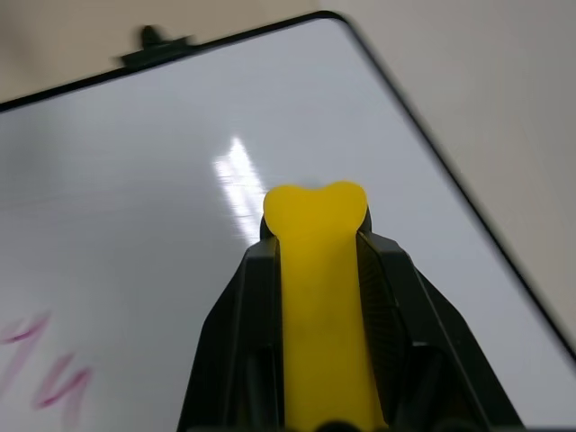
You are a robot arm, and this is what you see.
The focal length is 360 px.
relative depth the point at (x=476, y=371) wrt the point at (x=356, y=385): -21 millimetres.
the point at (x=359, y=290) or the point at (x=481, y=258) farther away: The point at (x=481, y=258).
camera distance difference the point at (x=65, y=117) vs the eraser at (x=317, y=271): 42 millimetres.
